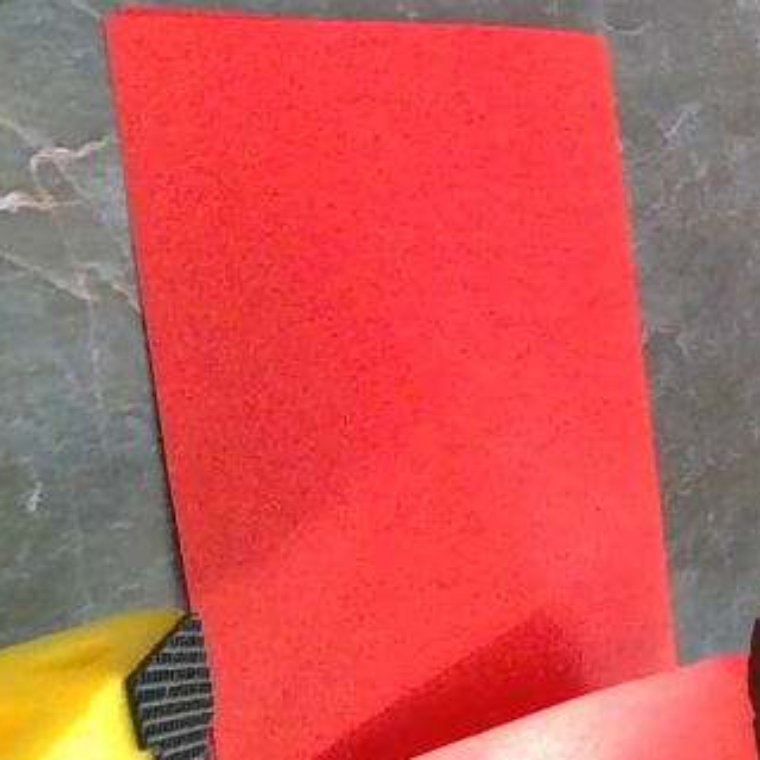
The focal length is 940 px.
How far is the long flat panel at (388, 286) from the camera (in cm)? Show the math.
True size ≈ 10.7 cm
Endpoints: (353, 25), (451, 740)
Apparent size = √((451 − 353)² + (740 − 25)²) = 722 px
Distance from the camera = focal length × true size ÷ apparent size = 940 × 10.7 ÷ 722 = 13.9 cm
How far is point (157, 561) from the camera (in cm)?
10.8
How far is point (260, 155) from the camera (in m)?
0.12
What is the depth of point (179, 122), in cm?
10.6
